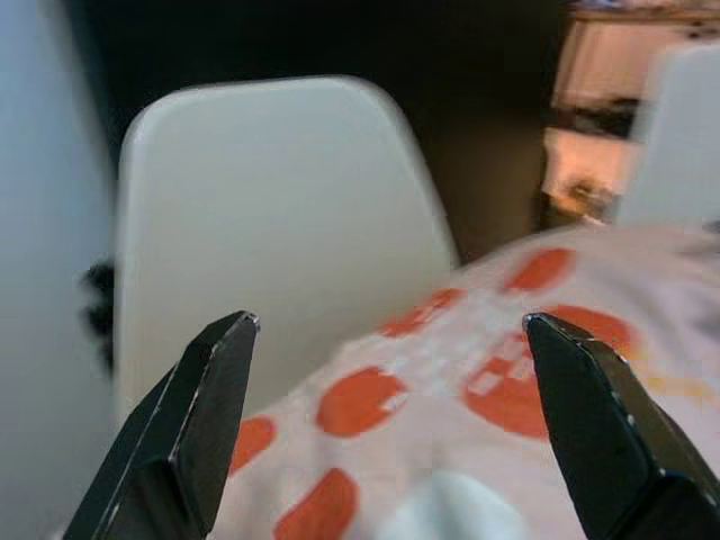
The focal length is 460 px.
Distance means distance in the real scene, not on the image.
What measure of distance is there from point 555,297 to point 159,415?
0.910 feet

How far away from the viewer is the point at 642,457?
0.068 meters

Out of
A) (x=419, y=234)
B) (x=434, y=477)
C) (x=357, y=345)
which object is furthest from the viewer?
(x=419, y=234)

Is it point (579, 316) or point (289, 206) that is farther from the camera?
point (289, 206)

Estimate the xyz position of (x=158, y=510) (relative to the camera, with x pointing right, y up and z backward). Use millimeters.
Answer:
(-30, -36, -67)

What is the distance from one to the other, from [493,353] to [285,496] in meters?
0.145

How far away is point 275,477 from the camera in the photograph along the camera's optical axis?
0.865 ft

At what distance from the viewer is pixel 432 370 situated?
0.963 feet

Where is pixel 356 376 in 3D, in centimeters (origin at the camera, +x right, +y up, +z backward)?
(-0.6, -7.5, -32.0)

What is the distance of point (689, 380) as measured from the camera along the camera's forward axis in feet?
0.713

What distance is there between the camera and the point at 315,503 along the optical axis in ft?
0.776

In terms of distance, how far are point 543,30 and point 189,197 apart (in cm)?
74.2

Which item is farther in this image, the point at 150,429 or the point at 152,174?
the point at 152,174

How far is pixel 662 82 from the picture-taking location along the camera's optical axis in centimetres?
66.6

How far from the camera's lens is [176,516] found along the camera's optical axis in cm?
7.1

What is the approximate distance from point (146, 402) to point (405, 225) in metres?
0.392

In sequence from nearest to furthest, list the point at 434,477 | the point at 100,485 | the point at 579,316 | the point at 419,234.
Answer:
the point at 100,485 → the point at 434,477 → the point at 579,316 → the point at 419,234

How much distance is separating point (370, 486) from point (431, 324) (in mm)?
138

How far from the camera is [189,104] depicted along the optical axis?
0.349m

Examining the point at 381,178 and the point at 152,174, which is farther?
the point at 381,178

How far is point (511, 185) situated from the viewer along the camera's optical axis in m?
0.878

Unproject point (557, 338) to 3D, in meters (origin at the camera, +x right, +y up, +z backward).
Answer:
(0.041, -0.015, -0.097)
